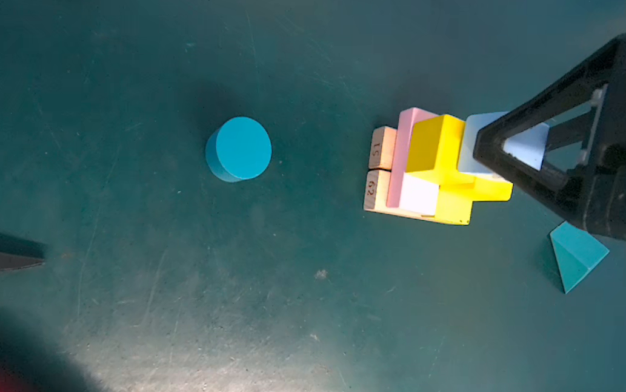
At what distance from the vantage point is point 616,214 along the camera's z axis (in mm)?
129

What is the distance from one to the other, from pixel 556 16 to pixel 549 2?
0.49 inches

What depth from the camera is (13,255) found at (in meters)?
0.197

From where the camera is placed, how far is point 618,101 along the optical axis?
13.5 centimetres

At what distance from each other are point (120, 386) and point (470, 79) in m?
0.306

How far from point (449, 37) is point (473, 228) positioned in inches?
5.25

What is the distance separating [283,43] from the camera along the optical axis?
0.848 feet

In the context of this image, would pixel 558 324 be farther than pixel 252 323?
Yes

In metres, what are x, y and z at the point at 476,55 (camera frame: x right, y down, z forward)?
(0.122, -0.096, 0.323)

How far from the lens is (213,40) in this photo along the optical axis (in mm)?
241

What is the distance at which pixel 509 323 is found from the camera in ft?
1.110

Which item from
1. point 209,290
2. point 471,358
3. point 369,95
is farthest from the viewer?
point 471,358

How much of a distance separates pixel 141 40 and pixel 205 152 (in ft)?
0.203

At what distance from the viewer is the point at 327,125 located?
0.887ft

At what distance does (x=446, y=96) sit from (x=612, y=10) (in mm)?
205

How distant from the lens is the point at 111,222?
0.216 meters

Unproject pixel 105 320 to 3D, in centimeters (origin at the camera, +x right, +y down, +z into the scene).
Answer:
(-11.3, 6.3, 21.3)

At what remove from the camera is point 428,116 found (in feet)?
0.863

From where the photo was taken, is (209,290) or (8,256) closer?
(8,256)

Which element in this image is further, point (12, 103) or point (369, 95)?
point (369, 95)

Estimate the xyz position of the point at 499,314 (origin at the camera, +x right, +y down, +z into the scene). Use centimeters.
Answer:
(15.5, 9.3, 33.3)

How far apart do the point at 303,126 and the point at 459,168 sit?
0.318 feet

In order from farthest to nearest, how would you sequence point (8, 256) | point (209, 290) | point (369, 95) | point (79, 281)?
point (369, 95) → point (209, 290) → point (79, 281) → point (8, 256)
